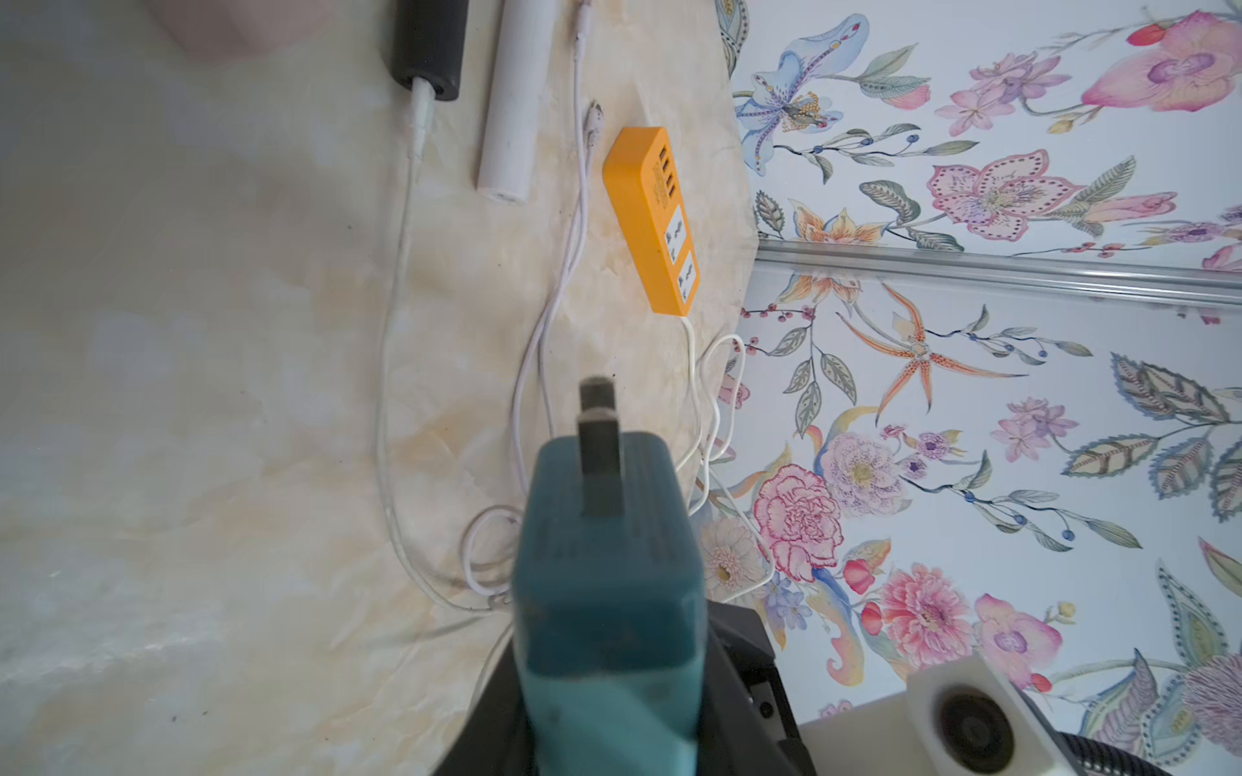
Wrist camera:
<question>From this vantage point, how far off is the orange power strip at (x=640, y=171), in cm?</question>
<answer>29.0 centimeters</answer>
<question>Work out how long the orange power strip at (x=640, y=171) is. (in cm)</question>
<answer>15.4 centimeters</answer>
